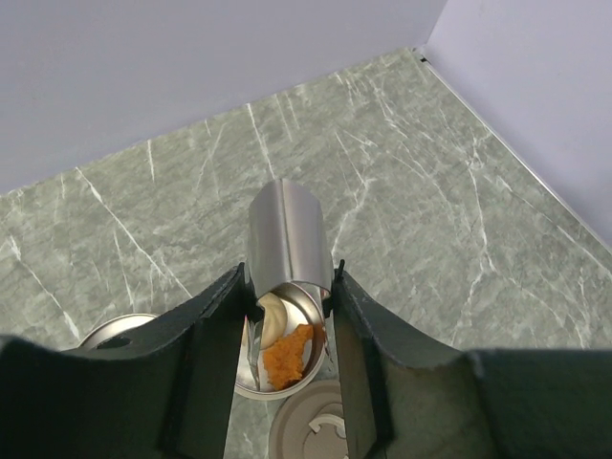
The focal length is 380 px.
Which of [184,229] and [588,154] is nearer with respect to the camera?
[184,229]

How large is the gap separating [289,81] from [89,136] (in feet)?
0.940

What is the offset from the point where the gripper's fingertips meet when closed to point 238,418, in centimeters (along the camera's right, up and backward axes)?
(-5.9, -16.4, -21.4)

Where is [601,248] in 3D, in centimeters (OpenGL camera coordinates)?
(42.9, -2.3, -53.4)

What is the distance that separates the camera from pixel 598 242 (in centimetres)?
53.8

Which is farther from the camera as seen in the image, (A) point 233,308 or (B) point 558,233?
(B) point 558,233

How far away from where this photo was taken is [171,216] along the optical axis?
445mm

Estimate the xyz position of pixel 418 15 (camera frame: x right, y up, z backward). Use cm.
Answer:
(18.8, 35.8, -61.5)

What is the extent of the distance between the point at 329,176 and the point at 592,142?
1.266 feet

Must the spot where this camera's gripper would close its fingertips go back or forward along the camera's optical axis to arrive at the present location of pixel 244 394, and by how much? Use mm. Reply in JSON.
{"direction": "forward", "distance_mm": 184}

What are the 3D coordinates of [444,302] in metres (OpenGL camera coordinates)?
(0.170, -0.086, -0.454)

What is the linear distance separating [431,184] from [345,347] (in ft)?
1.550

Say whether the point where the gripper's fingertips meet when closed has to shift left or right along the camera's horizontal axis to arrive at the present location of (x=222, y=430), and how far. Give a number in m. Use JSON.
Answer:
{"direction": "left", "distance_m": 0.018}

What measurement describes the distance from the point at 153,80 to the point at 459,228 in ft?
1.402

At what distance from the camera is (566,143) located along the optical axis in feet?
1.850

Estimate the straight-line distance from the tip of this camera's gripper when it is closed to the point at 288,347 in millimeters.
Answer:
236

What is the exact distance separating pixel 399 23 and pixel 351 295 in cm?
62.2

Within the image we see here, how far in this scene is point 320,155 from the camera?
0.522 metres

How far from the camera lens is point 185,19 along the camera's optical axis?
39.2cm

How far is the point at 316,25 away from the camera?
0.504m

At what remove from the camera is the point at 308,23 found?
494mm

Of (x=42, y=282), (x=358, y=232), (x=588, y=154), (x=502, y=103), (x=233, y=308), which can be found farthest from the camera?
(x=502, y=103)

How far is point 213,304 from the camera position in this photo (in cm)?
10.2

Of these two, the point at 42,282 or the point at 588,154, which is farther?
the point at 588,154

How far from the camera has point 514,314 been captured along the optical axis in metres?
0.463

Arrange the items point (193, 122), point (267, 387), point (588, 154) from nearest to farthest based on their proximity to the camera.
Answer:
point (267, 387) < point (193, 122) < point (588, 154)

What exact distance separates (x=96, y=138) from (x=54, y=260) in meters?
0.150
